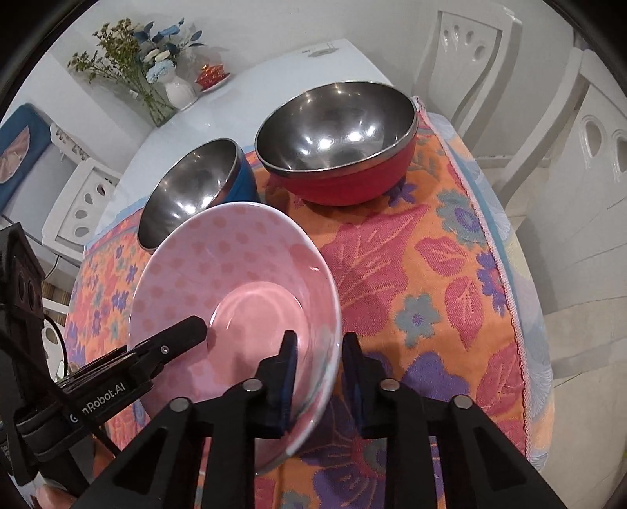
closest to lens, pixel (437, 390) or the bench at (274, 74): pixel (437, 390)
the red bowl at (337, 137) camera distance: 0.18 meters
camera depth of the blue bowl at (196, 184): 0.21 meters
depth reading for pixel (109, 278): 0.28 meters
